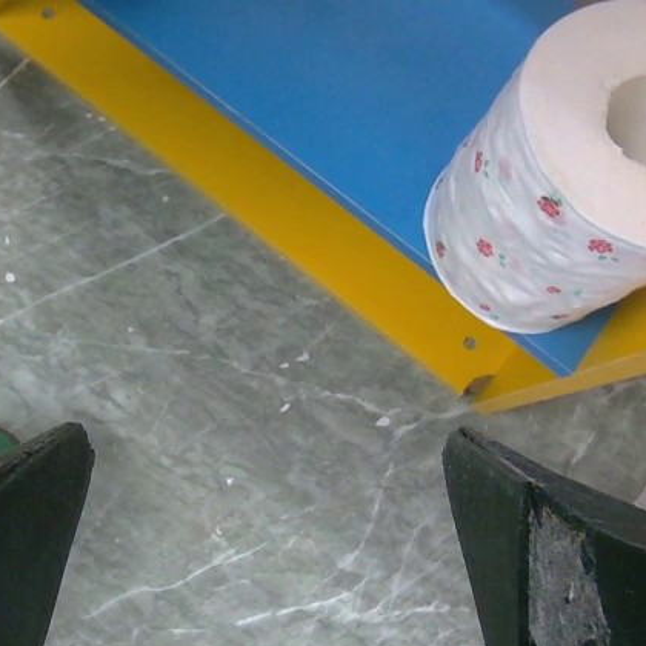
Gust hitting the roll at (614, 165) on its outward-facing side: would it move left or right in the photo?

left

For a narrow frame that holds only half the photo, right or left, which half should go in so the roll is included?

right

